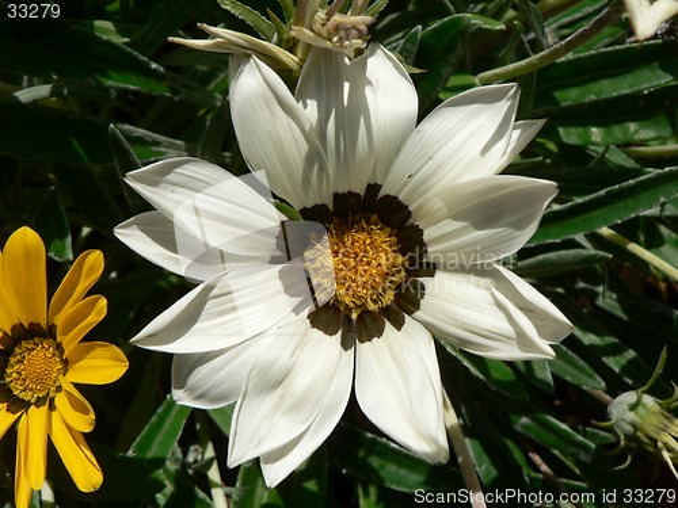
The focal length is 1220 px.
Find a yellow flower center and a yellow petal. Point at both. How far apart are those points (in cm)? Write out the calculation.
Yellow flower center: at (357, 266), depth ≈ 26.1 cm
Yellow petal: at (76, 455), depth ≈ 24.3 cm
Gap in the image plane ≈ 6.8 cm
Depth gap = 26.1 − 24.3 = 1.8 cm
Distance = √(gap in the image plane² + depth gap²) = √(6.8² + 1.8²) = 7.0 cm
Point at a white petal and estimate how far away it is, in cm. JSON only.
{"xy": [228, 309], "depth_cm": 23.8}
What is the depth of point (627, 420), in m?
0.27
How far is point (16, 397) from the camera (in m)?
0.26
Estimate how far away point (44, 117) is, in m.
0.27
